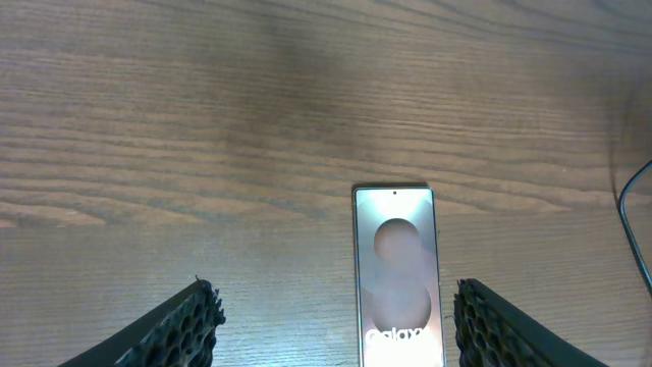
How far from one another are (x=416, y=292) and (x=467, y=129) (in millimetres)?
171

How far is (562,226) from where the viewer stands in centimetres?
34.8

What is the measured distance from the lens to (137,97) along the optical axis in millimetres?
276

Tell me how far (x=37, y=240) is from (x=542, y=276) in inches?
17.67

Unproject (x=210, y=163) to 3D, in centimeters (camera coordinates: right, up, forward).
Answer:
(-10.1, 1.7, 28.1)

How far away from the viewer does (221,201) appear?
27.9 centimetres

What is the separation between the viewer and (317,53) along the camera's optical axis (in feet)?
1.038

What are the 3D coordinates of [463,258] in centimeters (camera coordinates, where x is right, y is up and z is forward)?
(12.9, -7.2, 31.8)

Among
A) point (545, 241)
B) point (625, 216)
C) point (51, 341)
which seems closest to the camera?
point (51, 341)

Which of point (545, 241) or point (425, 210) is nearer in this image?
point (425, 210)

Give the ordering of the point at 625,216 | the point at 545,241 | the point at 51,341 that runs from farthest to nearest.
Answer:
1. the point at 625,216
2. the point at 545,241
3. the point at 51,341

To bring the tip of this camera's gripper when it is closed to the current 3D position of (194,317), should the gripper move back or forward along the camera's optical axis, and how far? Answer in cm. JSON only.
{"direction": "back", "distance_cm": 2.4}

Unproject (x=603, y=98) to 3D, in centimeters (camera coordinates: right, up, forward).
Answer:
(32.4, 10.1, 38.6)

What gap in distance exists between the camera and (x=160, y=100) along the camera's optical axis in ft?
0.917

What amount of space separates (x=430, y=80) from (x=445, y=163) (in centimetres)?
8.8

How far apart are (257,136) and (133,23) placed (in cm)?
14.3

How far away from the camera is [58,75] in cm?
26.6

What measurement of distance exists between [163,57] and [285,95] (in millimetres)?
109

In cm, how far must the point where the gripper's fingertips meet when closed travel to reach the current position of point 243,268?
19.6

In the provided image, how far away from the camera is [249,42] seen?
304mm

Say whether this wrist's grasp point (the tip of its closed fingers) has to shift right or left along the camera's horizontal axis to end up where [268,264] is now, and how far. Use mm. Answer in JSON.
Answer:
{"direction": "left", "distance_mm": 50}

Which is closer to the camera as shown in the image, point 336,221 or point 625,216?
point 336,221

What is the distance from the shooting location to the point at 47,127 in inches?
10.18

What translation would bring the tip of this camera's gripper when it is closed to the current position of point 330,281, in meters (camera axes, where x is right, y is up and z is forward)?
(0.002, -0.052, 0.193)

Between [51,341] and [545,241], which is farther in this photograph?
[545,241]

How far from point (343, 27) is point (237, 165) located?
0.172m

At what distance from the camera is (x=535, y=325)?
0.075 meters
